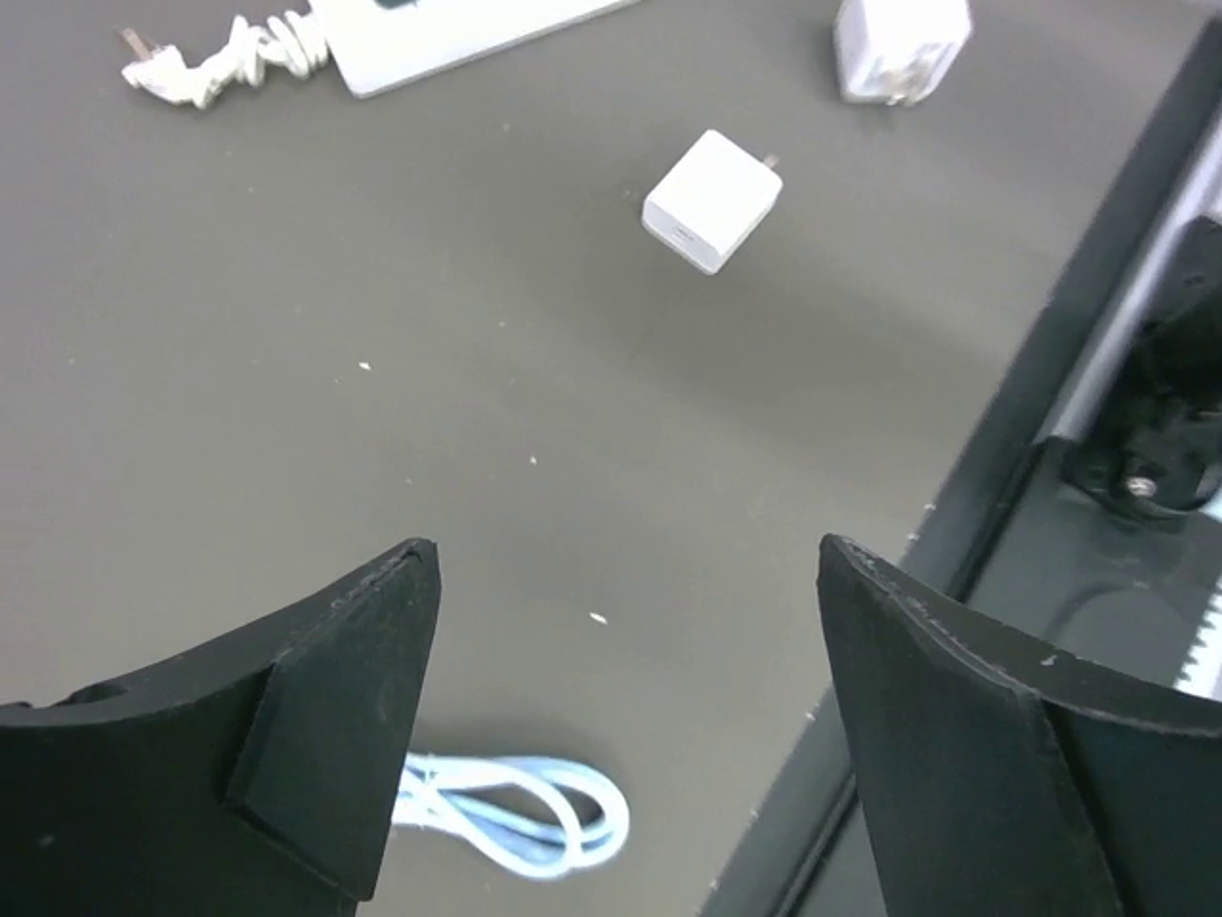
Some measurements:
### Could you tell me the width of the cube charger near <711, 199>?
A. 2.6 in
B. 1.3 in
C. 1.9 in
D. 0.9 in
A

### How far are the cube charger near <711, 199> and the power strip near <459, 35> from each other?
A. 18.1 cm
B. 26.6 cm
A

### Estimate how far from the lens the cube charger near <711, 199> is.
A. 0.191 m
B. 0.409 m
B

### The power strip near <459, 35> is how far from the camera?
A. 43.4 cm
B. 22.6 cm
A

